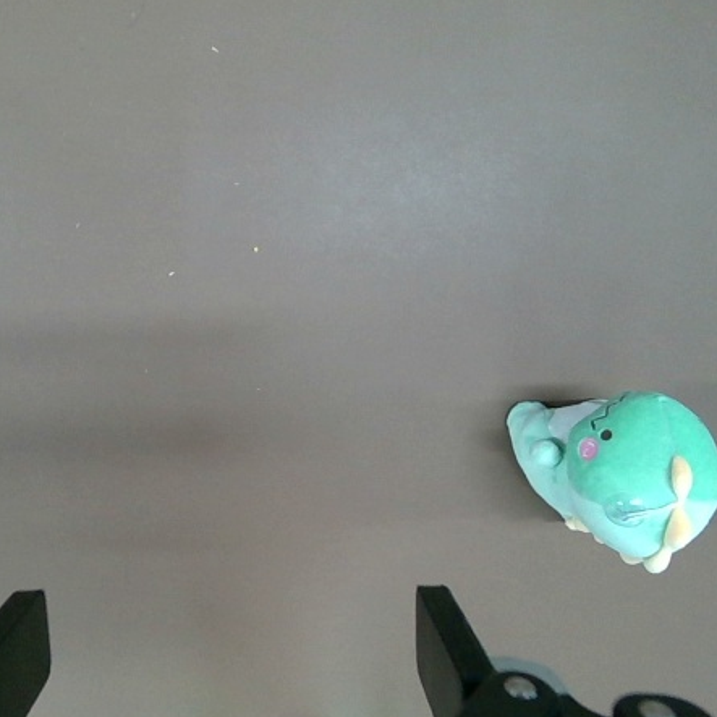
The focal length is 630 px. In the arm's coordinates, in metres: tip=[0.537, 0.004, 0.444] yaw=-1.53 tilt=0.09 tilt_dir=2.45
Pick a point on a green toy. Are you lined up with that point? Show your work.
Green toy: at (628, 466)
Going straight down, the gripper lands at: (285, 349)
Offset right in the picture ≈ 0.249 m
Offset up in the picture ≈ -0.062 m
Picture right, in the arm's axes = (cos(yaw), sin(yaw)) = (cos(-1.53), sin(-1.53)) = (0.041, -0.999)
Picture up, in the arm's axes = (-sin(yaw), cos(yaw)) = (0.999, 0.041)
Move = offset right × picture right + offset up × picture up = 0.249 × (0.041, -0.999) + (-0.062) × (0.999, 0.041) = (-0.052, -0.251) m
Goal = tip + move = (0.537, 0.004) + (-0.052, -0.251) = (0.485, -0.247) m
Distance to move = √((-0.052)² + (-0.251)²) = 0.256 m
Lined up (within 0.02 m)? 0.256 ≥ 0.02, so no
